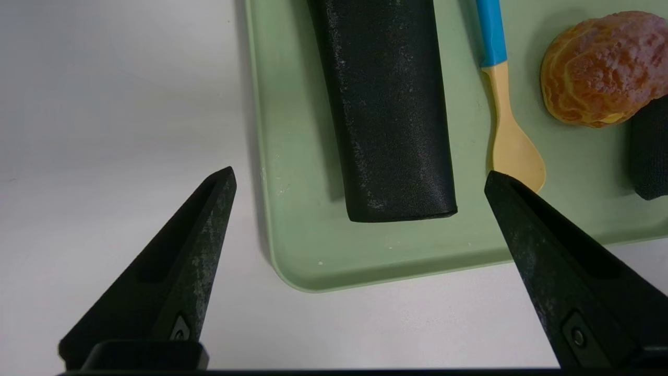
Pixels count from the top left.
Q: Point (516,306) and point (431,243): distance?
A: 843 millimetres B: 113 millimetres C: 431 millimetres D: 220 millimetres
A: B
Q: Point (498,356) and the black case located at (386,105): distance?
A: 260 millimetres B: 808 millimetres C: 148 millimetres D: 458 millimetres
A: A
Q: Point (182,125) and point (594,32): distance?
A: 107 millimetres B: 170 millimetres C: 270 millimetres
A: C
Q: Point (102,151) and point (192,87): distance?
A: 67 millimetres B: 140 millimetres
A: A
